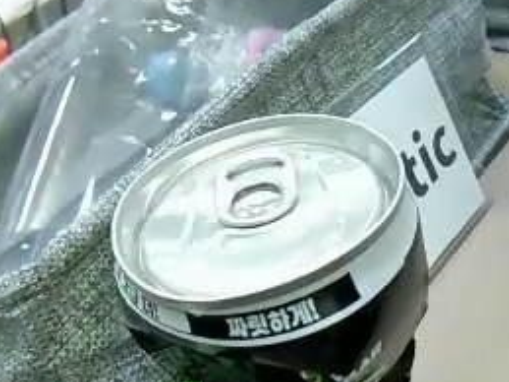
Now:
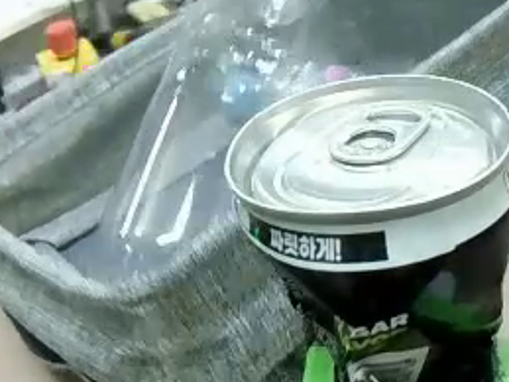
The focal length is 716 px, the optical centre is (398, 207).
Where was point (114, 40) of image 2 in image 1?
hidden
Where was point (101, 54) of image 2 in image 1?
hidden
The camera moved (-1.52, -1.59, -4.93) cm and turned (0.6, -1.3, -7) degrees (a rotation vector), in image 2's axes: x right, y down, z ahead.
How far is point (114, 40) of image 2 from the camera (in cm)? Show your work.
In image 1: hidden, so can't triangulate
Estimated depth ≈ 92.4 cm
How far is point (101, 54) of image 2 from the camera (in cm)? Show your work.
In image 1: hidden, so can't triangulate
Estimated depth ≈ 89.9 cm
